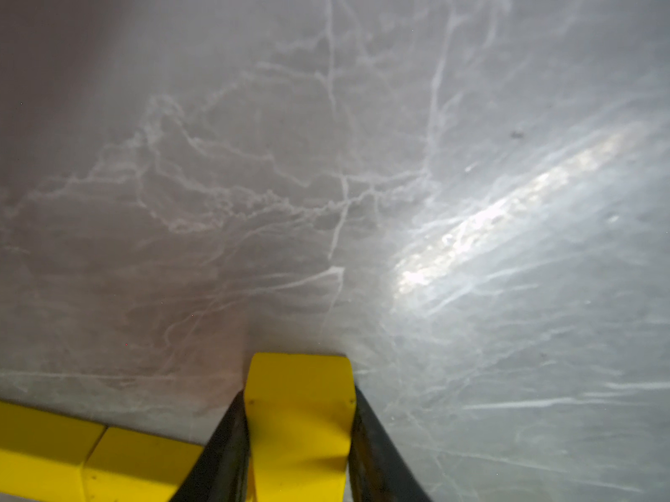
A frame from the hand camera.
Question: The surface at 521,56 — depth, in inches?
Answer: 2.2

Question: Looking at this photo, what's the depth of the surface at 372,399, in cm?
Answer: 9.8

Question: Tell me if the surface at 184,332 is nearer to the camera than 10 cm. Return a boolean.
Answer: True

